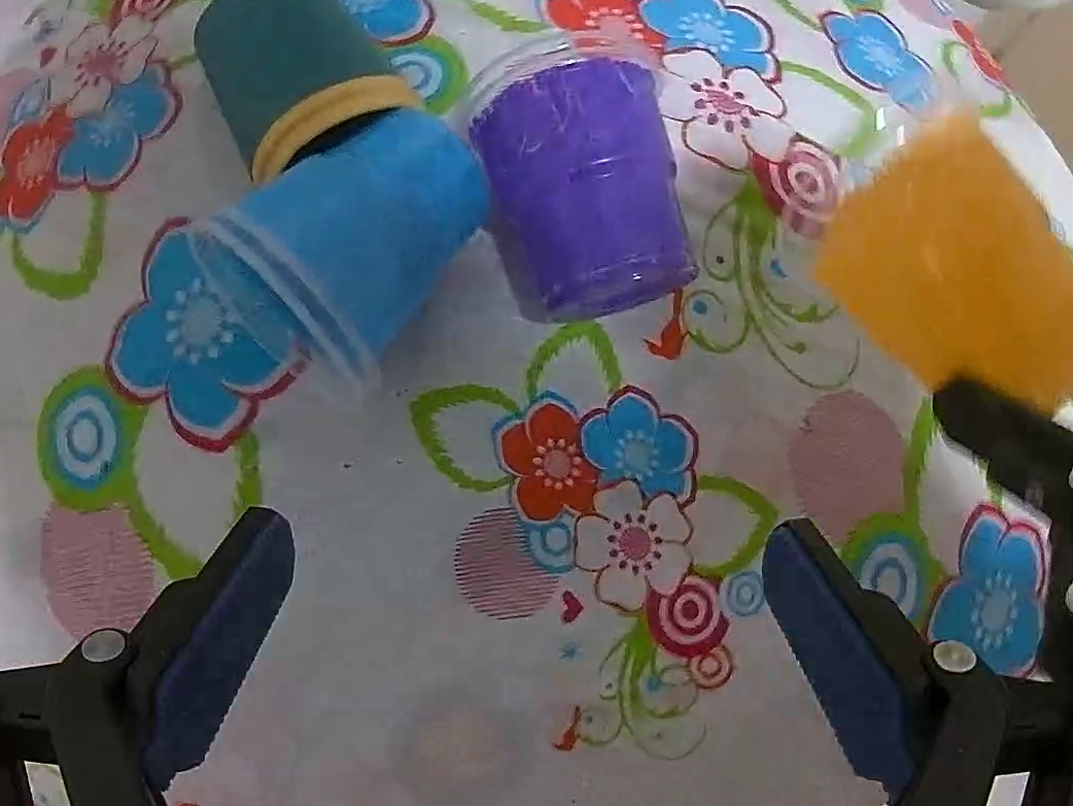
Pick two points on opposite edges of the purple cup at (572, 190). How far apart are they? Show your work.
Physical size ≈ 6.2 cm
Opposite edges: (490, 208), (676, 168)
Size in the image = sqrt((676 - 490)^2 + (208 - 168)^2) = 190 px
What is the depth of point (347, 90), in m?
0.189
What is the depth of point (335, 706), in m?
0.179
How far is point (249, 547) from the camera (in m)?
0.095
